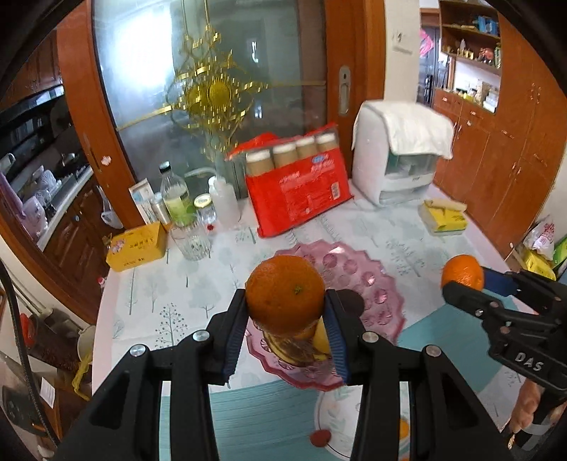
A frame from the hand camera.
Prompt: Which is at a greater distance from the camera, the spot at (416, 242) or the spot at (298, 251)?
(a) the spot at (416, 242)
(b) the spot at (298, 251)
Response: a

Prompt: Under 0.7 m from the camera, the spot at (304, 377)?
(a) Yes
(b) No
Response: a

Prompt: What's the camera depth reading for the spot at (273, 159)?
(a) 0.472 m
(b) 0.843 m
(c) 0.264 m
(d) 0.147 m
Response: a

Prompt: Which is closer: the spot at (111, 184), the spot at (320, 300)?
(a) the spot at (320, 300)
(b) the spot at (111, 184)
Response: a

